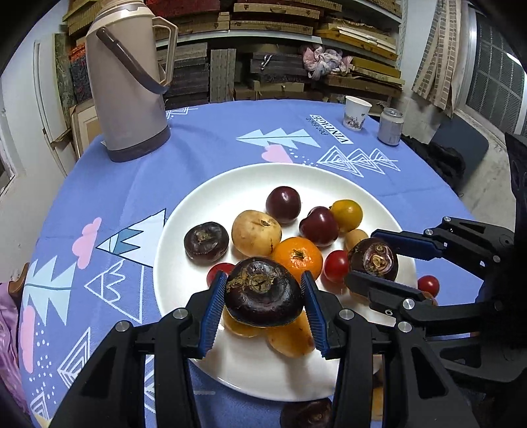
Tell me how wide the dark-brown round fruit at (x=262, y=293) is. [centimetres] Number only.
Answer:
4.3
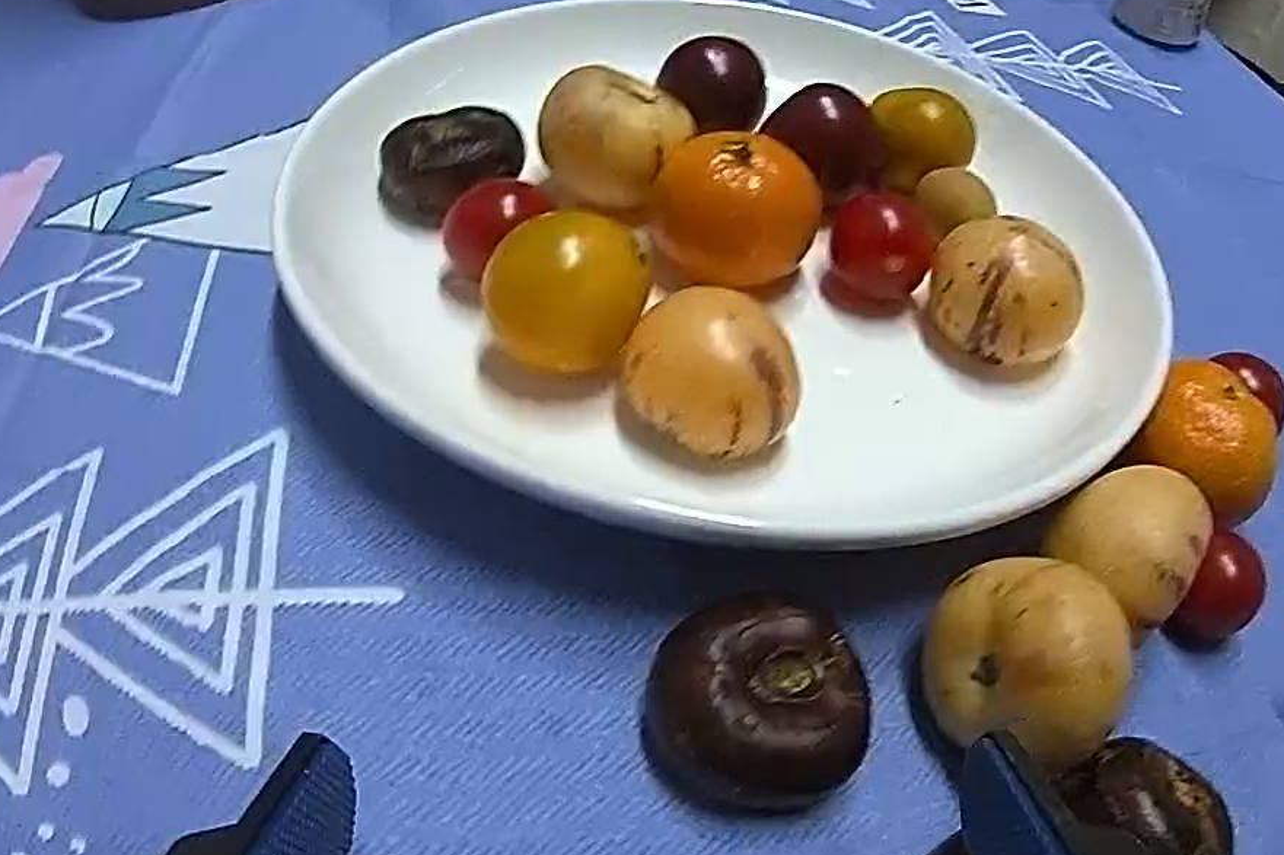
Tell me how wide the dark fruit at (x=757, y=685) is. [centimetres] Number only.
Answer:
4.1
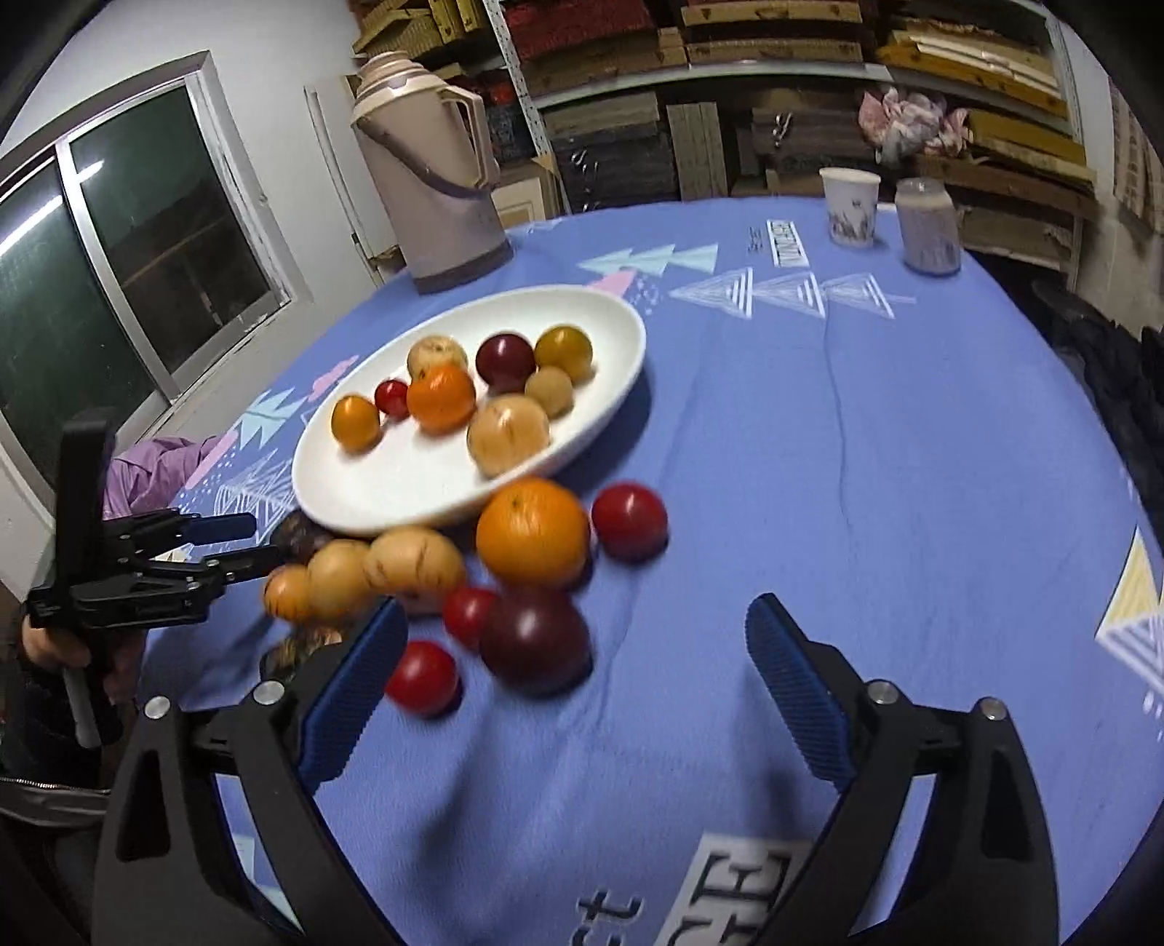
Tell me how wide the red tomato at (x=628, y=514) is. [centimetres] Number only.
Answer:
3.0
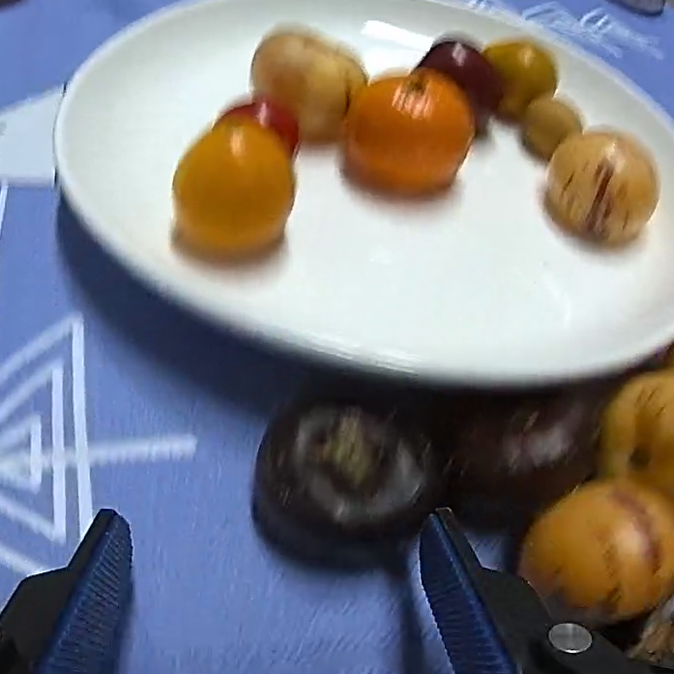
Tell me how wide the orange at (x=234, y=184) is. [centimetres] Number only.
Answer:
3.5
